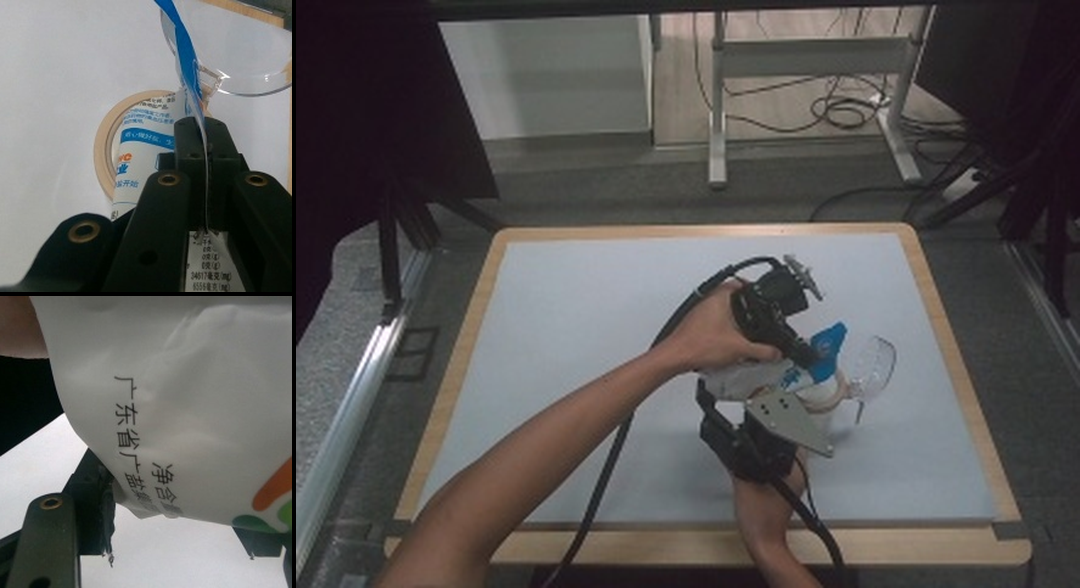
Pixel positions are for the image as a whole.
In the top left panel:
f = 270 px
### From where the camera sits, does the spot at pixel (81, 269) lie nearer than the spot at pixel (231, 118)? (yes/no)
yes

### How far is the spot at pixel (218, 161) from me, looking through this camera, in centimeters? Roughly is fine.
around 8 cm

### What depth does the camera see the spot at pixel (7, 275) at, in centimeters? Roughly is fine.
around 21 cm

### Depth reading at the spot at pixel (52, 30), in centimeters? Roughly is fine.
around 27 cm

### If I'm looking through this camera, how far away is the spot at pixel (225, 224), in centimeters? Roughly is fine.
around 8 cm

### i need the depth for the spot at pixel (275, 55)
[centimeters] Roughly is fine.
around 30 cm

